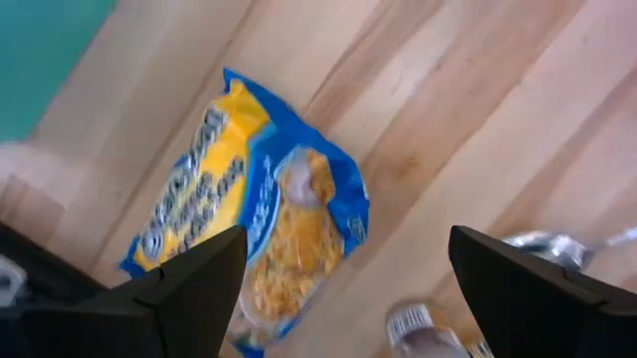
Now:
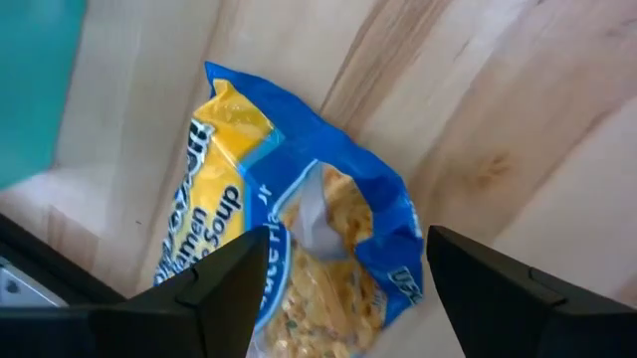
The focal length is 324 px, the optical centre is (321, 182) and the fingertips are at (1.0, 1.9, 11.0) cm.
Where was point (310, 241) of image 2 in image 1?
[300, 195]
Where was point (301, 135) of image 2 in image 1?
[292, 127]
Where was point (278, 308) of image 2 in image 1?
[262, 253]
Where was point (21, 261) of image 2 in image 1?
out of view
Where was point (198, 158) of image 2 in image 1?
[213, 134]
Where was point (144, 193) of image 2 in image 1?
[130, 168]
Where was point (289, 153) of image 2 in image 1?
[282, 138]
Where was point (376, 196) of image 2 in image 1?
[339, 174]
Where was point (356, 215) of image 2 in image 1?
[325, 186]
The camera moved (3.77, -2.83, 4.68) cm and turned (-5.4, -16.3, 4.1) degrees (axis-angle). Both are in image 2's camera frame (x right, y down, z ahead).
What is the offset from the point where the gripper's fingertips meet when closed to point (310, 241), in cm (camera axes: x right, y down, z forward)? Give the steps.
Same point in image 1: (300, 195)
Lens distortion: small
Corrected for the turn = (300, 195) rotated by (5.4, 16.3, -4.1) degrees = (393, 162)
Shift in x = 393 − 310 = 83 px
Pixels from centre = 393 − 321 = 72 px
Depth = (focal length × move right − pixels from centre × move ahead) / shift = (324 × 3.77 − 72 × 4.68) / 83 = (1221.48 − 336.96) / 83 = 884.52 / 83 = 10.7 cm
Right of the camera = (x − centre x) × depth / focal length = (310 − 321) × 10.7 / 324 = -0.4 cm
Down from the camera = (y − centre y) × depth / focal length = (241 − 182) × 10.7 / 324 = 1.9 cm
From the fingertips = (right, down, depth) − fingertips = (-0.4, 1.9, 10.7) − (1.0, 1.9, 11.0) = (-1.4, 0.0, -0.3) cm
Would closing now pinch that exact spot? yes
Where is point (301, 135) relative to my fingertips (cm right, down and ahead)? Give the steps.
Same point in image 1: (292, 127)
Lens distortion: small
Corrected for the turn = (292, 127) rotated by (5.4, 16.3, -4.1) degrees = (380, 93)
Shift in x = 380 − 301 = 79 px
Pixels from centre = 380 − 321 = 59 px
Depth = (focal length × move right − pixels from centre × move ahead) / shift = (324 × 3.77 − 59 × 4.68) / 79 = (1221.48 − 276.12) / 79 = 945.36 / 79 = 12.0 cm
Right of the camera = (x − centre x) × depth / focal length = (301 − 321) × 12.0 / 324 = -0.7 cm
Down from the camera = (y − centre y) × depth / focal length = (135 − 182) × 12.0 / 324 = -1.7 cm
From the fingertips = (right, down, depth) − fingertips = (-0.7, -1.7, 12.0) − (1.0, 1.9, 11.0) = (-1.7, -3.6, 1.0) cm
Would closing now pinch that exact spot? no
